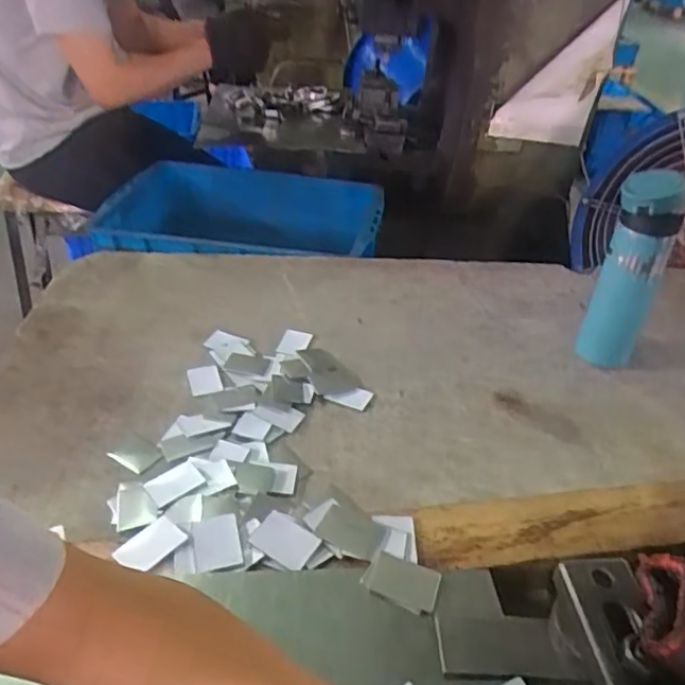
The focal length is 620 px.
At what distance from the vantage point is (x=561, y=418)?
680 mm

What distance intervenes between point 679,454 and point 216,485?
471 mm

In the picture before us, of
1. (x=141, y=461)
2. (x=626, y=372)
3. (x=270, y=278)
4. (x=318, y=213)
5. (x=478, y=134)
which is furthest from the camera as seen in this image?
(x=478, y=134)

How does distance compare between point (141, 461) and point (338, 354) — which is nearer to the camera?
point (141, 461)

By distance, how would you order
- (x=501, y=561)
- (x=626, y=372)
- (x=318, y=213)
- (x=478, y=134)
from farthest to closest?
(x=478, y=134) → (x=318, y=213) → (x=626, y=372) → (x=501, y=561)

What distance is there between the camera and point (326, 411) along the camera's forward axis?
2.211 feet

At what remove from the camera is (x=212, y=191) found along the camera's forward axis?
124.3cm

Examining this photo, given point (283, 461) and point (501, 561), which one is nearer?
point (501, 561)

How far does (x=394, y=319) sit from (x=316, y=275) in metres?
0.143

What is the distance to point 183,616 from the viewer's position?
10.89 inches

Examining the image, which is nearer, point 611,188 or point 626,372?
point 626,372

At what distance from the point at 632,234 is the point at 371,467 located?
37.5 centimetres

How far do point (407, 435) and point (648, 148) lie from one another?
0.876 m

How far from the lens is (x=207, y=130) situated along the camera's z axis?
1.299 m

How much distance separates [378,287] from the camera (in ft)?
2.887

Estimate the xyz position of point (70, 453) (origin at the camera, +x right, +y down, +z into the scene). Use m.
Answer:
(-0.269, 0.110, 0.615)

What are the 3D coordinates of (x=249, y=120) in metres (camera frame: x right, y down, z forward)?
(-0.208, -0.497, 1.389)

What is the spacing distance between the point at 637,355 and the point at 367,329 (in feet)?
1.107

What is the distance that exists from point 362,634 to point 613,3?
3.670 ft

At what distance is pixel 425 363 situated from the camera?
749 millimetres

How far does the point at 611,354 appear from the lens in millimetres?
768

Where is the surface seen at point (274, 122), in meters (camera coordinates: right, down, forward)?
(-0.150, -0.482, 1.361)

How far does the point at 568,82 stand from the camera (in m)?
1.185
